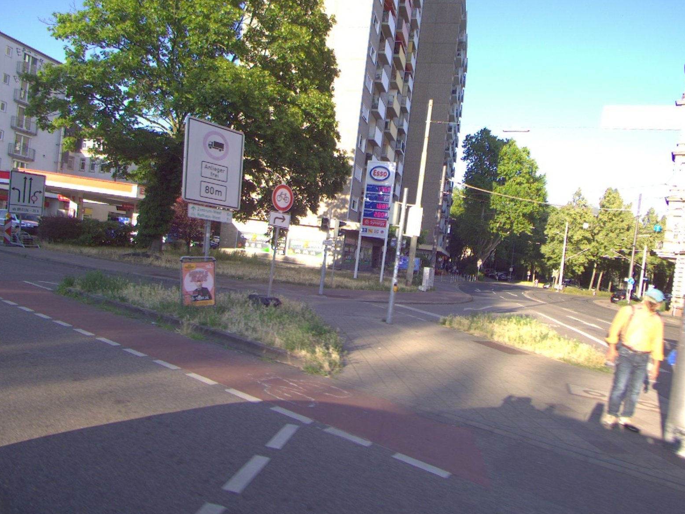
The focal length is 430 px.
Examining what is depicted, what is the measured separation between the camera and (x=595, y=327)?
17.5m

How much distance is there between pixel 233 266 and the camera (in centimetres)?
2279

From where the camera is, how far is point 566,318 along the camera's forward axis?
2032 cm

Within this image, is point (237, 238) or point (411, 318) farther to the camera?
point (237, 238)

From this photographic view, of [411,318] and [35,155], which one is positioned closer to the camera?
[411,318]

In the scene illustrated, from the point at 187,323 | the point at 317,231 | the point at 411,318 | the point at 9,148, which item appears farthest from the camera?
the point at 9,148

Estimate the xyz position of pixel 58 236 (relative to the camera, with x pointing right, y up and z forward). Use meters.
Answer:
(-15.18, 1.03, 24.49)

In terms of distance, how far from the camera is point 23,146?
50096mm

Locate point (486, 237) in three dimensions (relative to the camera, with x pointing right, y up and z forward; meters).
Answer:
(24.90, 3.28, 73.56)

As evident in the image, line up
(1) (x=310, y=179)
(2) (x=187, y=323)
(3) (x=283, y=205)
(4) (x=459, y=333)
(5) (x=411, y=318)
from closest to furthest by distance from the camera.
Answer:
(2) (x=187, y=323) < (3) (x=283, y=205) < (4) (x=459, y=333) < (5) (x=411, y=318) < (1) (x=310, y=179)

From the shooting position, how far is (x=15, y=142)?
49.1 meters

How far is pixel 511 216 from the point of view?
69.5 metres

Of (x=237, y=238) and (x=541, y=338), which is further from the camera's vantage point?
(x=237, y=238)

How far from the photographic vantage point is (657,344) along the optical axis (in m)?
4.95

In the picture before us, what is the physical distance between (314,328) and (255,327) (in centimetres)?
103

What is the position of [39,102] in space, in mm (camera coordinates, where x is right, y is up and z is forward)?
(-11251, 5519, 17204)

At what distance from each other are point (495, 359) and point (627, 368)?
3.47m

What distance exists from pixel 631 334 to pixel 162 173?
20.6m

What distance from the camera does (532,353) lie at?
31.3 ft

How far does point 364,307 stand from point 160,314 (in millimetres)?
8478

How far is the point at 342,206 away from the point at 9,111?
37.3 m

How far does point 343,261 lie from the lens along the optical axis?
3980 centimetres

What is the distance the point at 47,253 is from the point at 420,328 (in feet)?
57.7
